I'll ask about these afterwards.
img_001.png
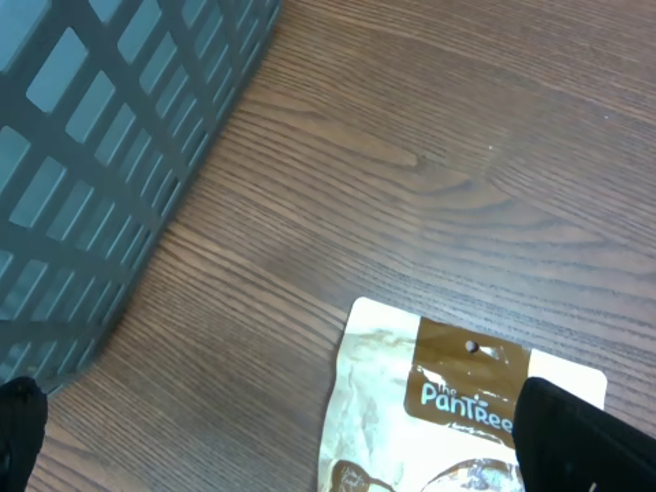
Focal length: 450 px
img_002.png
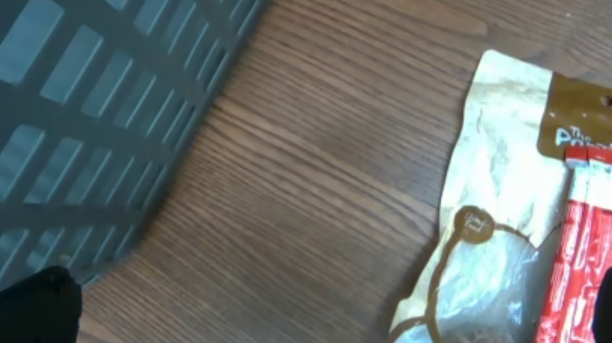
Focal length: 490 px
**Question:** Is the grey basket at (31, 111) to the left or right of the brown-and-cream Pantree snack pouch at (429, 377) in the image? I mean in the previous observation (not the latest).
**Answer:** left

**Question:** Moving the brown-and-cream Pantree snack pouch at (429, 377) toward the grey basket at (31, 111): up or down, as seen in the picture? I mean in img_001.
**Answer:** up

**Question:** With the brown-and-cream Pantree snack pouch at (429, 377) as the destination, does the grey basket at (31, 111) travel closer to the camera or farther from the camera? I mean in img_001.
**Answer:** farther

